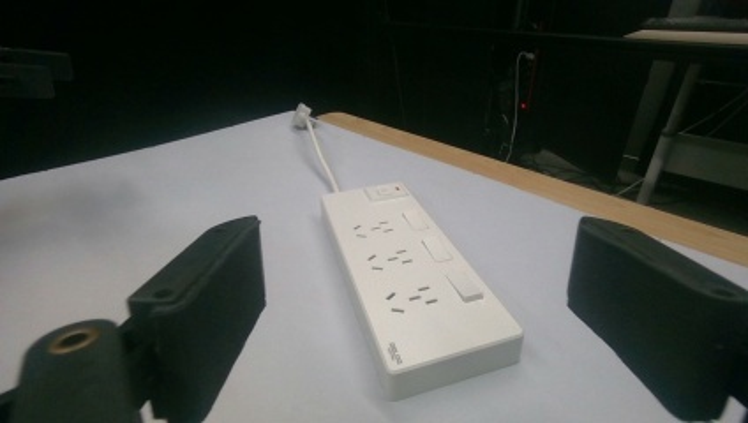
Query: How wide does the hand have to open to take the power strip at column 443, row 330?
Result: Maybe 8.6 cm.
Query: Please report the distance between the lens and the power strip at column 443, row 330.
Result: Somewhere near 22.6 cm.
